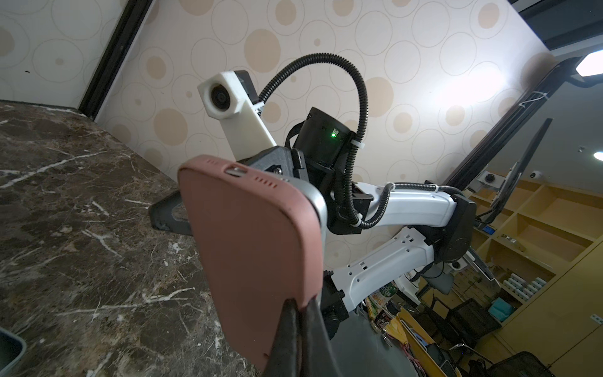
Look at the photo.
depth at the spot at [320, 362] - 6.1 cm.
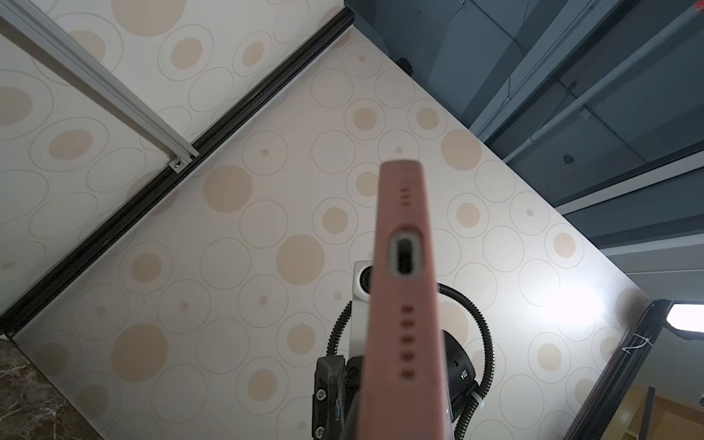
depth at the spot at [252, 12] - 67.8 cm.
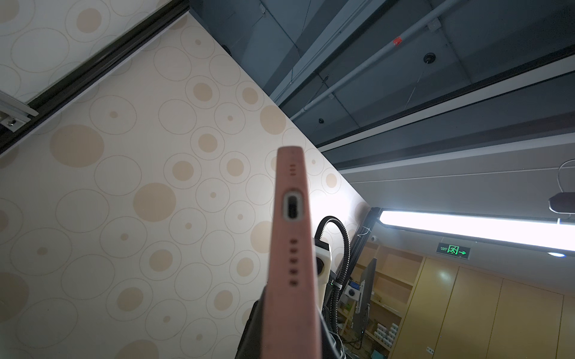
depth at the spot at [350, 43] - 246.8 cm.
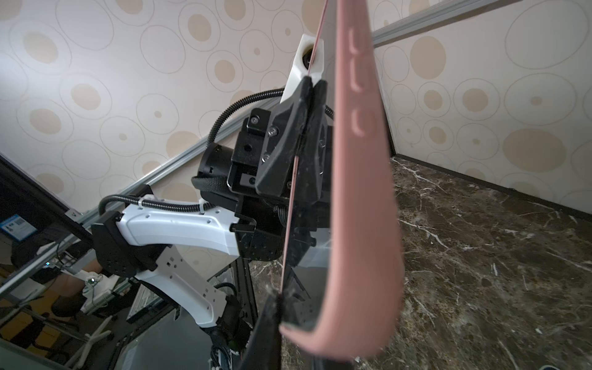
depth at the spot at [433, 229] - 53.7 cm.
